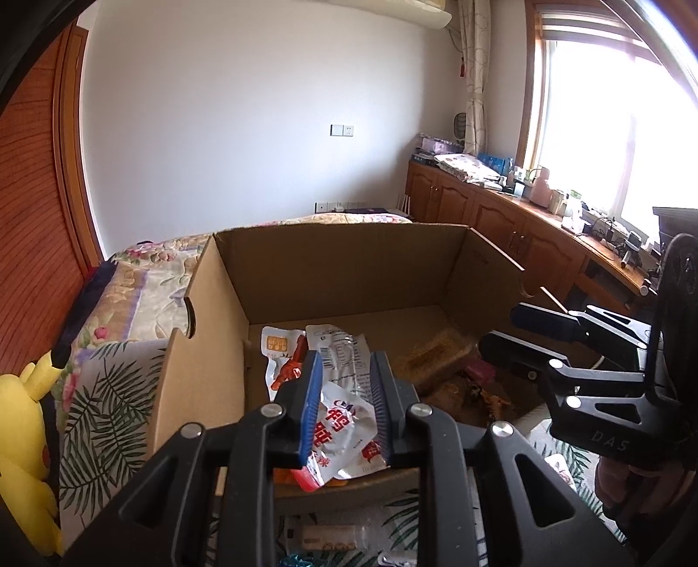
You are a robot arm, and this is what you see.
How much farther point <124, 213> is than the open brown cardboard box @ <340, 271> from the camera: 1053mm.
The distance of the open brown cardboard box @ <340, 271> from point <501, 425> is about 247mm.
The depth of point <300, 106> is 1441mm.
